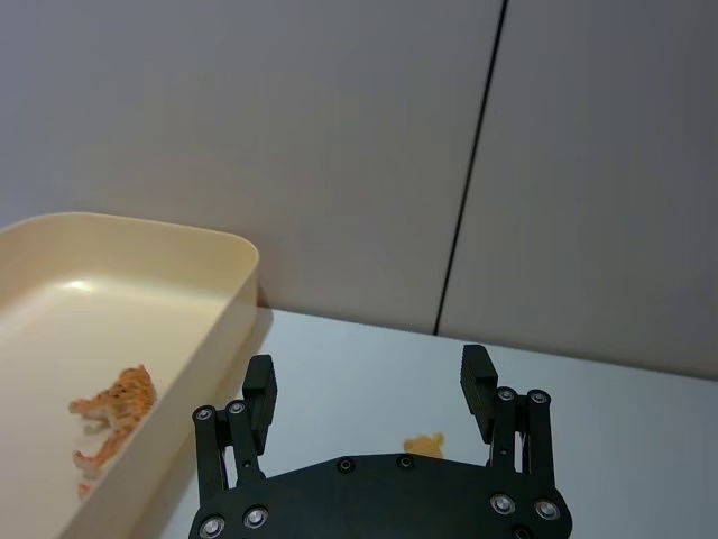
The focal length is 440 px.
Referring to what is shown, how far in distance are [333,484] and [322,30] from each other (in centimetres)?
34.8

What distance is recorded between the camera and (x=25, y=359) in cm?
38.6

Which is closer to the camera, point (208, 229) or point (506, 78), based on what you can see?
point (506, 78)

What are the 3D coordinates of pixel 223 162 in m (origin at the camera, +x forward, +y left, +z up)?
(0.419, 0.131, 0.102)

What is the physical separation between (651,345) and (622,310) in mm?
59

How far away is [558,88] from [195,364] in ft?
1.16

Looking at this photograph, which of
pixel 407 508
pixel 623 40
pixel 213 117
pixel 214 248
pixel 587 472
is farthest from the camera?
pixel 214 248

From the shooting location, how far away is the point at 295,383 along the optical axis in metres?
0.40

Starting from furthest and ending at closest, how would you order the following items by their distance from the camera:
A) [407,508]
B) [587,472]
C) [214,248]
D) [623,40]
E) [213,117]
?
[214,248] > [213,117] > [587,472] > [623,40] > [407,508]

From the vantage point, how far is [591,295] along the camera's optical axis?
17.39 inches

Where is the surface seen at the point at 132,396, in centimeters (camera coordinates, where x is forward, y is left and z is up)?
(34.3, 17.9, -10.0)

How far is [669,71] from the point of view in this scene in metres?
0.34

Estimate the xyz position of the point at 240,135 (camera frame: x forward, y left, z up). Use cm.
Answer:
(40.4, 11.1, 12.3)

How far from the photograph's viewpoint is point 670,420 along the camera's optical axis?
416 millimetres

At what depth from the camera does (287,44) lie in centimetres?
36.1

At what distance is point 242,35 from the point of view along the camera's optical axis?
362 millimetres

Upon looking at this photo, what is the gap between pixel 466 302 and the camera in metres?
0.46

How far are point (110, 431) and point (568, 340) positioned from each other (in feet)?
1.44

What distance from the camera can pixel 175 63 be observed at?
37.9 cm

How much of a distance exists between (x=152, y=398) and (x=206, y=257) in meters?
0.15

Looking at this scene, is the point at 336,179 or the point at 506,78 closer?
the point at 506,78

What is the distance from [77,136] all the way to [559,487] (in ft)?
1.75

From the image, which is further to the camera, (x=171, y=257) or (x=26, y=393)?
(x=171, y=257)
